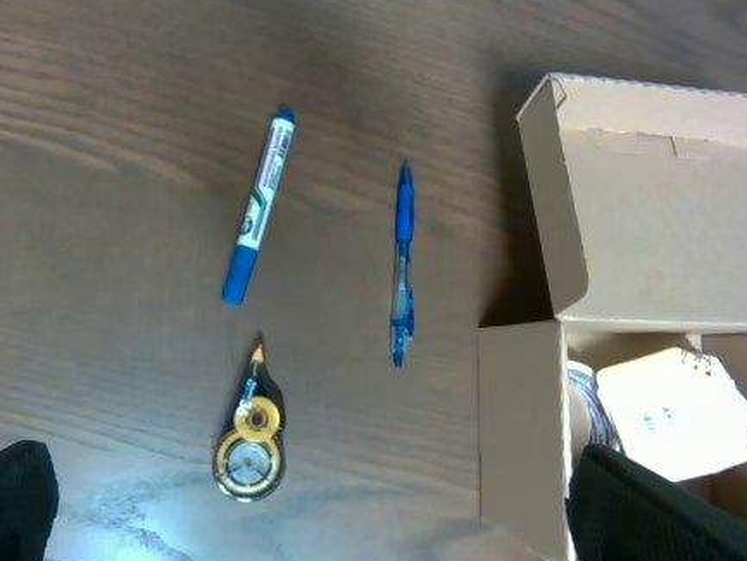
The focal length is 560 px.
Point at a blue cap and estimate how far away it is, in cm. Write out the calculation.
Pixel: (244, 258)
Edge pixels: (231, 303), (247, 247)
Span in the image = sqrt((247 - 231)^2 + (303 - 247)^2) = 58 px
Physical span: about 3.9 cm
Depth = focal length * physical span / span in the image = 560 * 3.9 / 58 = 37.7 cm
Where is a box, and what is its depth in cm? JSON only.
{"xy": [692, 182], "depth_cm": 34.8}
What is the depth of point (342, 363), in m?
0.386
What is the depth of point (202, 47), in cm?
39.9
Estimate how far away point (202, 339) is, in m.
0.373
